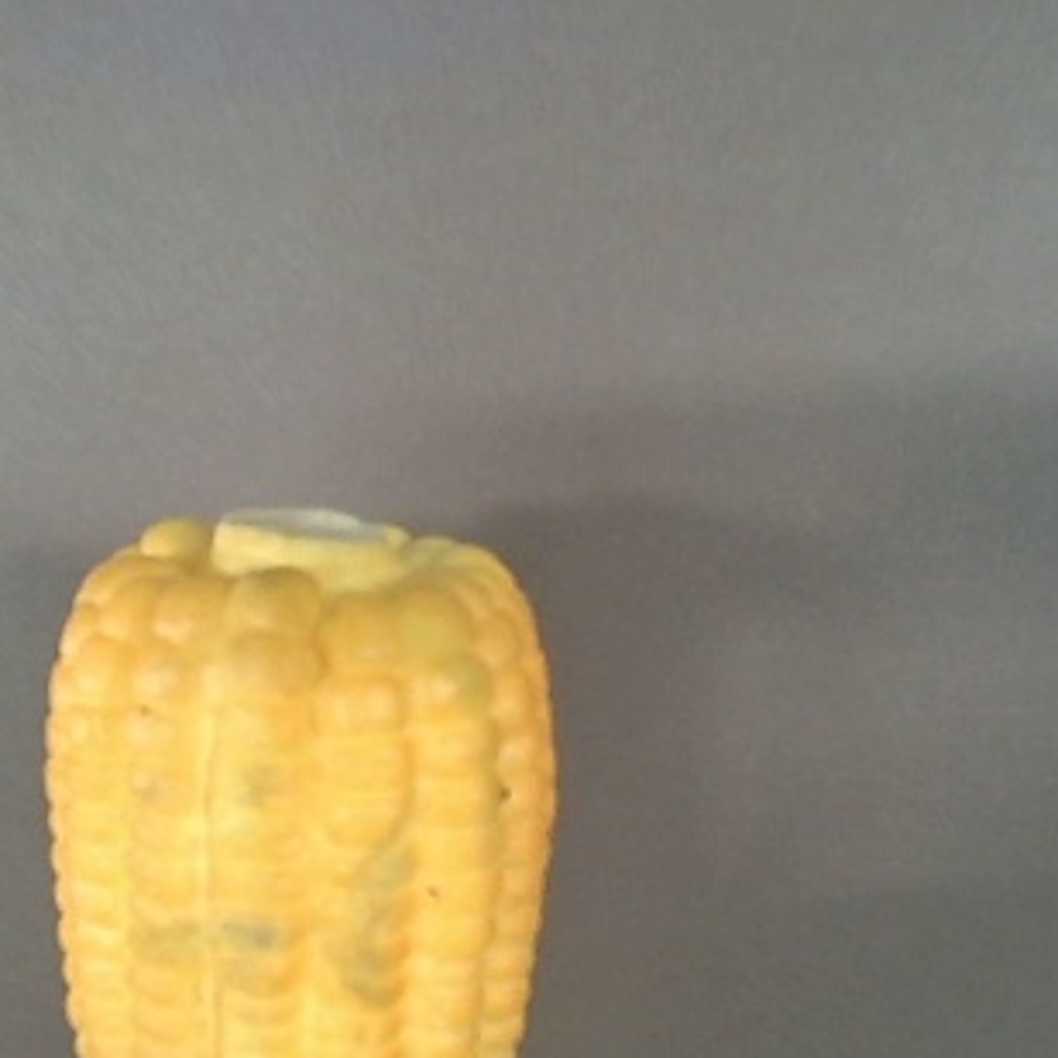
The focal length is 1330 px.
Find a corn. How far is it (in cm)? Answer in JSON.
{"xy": [300, 753], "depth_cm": 11.4}
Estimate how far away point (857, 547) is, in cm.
19.0
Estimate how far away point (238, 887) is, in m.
0.116
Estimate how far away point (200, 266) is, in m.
0.187
